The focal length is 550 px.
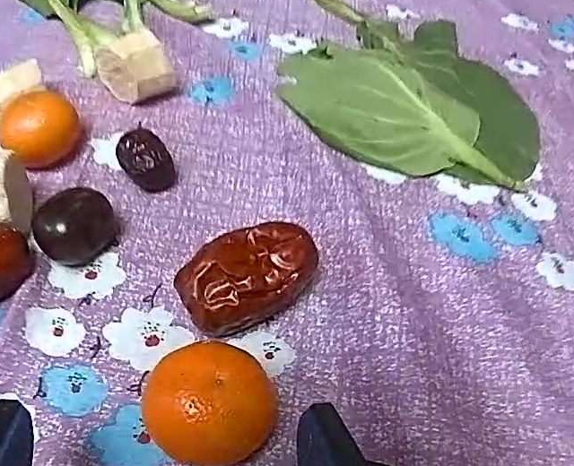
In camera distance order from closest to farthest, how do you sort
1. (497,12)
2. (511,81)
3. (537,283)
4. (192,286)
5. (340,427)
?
1. (340,427)
2. (192,286)
3. (537,283)
4. (511,81)
5. (497,12)

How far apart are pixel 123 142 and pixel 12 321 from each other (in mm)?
82

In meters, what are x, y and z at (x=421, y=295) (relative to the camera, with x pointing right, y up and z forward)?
(0.046, -0.020, 0.180)

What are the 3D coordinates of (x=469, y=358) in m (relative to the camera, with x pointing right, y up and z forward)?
(0.059, -0.038, 0.165)

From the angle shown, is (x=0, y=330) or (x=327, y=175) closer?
(x=0, y=330)

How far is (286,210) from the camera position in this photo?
0.20 meters

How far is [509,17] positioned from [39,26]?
1.047ft

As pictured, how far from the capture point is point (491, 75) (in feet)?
0.92

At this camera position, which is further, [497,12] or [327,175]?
[497,12]

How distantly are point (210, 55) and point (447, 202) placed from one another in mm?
141

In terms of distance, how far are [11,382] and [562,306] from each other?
0.19 metres

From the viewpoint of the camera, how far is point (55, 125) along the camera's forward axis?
0.658 feet

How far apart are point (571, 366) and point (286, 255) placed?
4.11 inches

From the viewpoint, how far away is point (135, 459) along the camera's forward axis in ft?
0.45

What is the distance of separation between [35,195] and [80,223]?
0.05 m

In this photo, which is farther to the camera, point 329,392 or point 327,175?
point 327,175

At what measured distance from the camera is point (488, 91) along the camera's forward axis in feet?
0.88

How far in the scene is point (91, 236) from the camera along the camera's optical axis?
17.3cm

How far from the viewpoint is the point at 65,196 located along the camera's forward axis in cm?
17.3

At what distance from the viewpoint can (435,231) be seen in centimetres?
20.0

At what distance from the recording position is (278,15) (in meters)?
0.32

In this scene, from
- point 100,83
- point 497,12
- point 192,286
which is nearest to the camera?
point 192,286

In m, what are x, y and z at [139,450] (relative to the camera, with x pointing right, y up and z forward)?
(-0.039, -0.059, 0.138)
